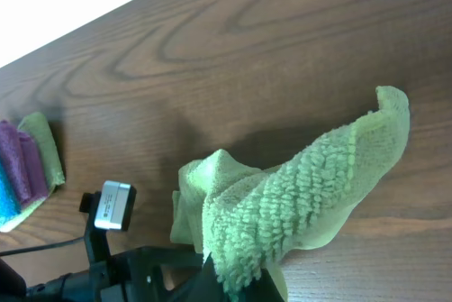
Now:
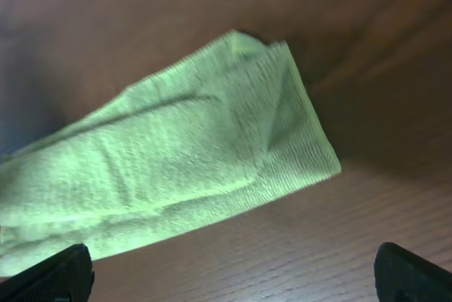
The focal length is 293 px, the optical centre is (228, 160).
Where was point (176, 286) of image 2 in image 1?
out of view
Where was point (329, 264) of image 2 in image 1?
out of view
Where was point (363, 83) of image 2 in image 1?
out of view
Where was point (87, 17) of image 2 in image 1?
[243, 76]
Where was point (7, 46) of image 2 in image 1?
[165, 70]
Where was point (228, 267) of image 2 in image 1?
out of view
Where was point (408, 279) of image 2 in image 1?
on the gripper
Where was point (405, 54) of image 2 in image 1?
out of view
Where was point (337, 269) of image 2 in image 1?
out of view
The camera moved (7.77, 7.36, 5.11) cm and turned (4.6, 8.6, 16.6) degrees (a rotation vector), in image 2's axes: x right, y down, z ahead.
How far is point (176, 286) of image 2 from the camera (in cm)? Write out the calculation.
Match in image 1: out of view, so can't triangulate
Depth ≈ 21.2 cm
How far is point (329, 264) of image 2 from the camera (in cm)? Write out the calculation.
Match in image 1: out of view, so can't triangulate
Depth ≈ 17.6 cm
